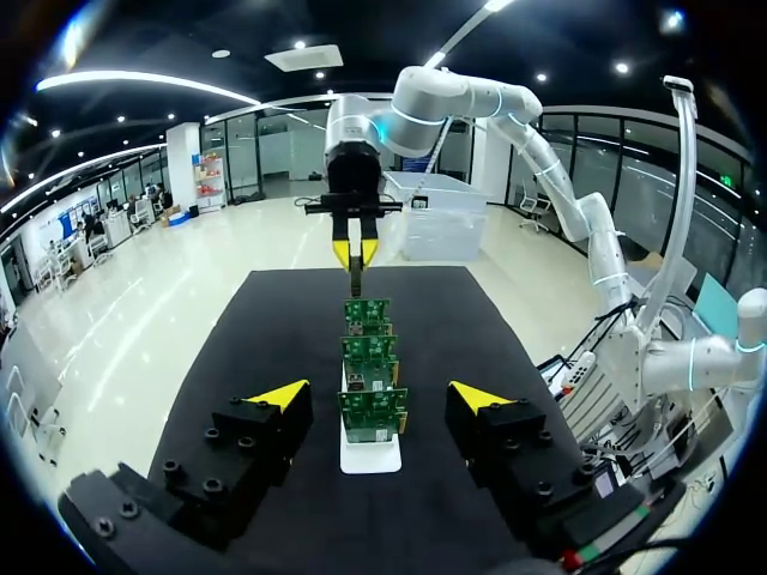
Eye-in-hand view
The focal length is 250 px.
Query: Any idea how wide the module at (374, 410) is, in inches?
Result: 2.7 in
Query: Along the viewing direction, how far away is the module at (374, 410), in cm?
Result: 23.6 cm
